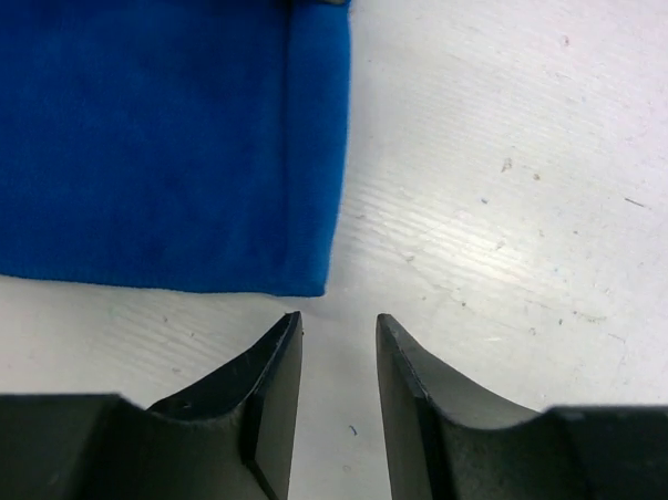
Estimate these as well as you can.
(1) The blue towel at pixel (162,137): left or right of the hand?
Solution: It's left for the blue towel.
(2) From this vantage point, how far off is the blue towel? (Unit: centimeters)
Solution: It's roughly 19.0cm from the lens.
